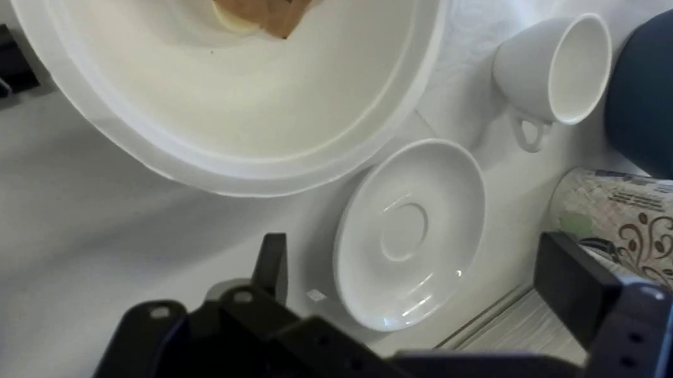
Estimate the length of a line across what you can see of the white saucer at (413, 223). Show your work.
True size ≈ 11.8 cm
Opposite edges: (361, 324), (457, 145)
Apparent size = √((457 − 361)² + (324 − 145)²) = 203 px
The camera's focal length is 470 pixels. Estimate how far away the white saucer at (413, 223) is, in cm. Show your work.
Distance = focal length × true size / apparent size = 470 × 11.8 / 203 = 27.3 cm
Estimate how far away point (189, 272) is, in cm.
22.1
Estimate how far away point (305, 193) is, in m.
0.247
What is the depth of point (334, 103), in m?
0.209
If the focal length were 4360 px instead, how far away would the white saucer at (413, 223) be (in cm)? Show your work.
Distance = focal length × true size / apparent size = 4360 × 11.8 / 203 = 253.4 cm
